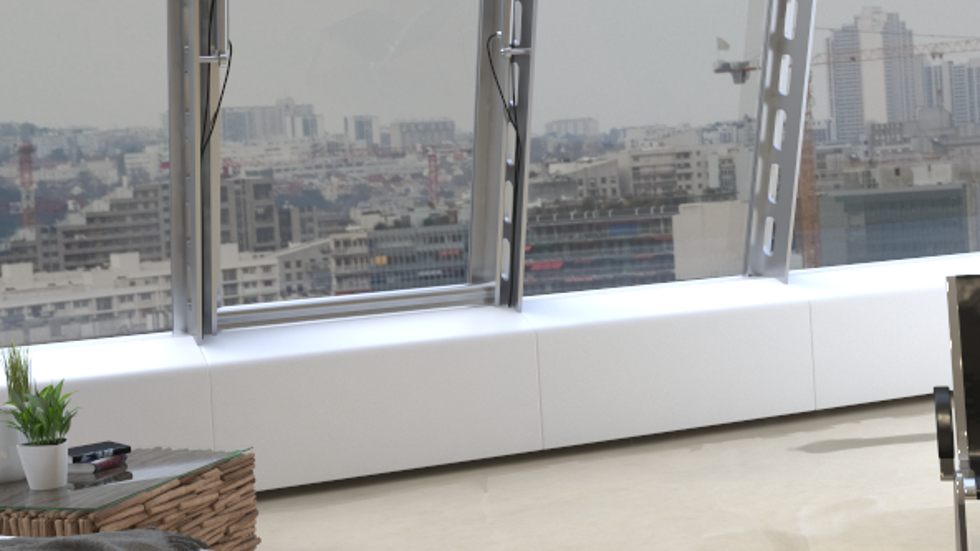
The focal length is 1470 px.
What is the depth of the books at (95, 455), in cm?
528.8
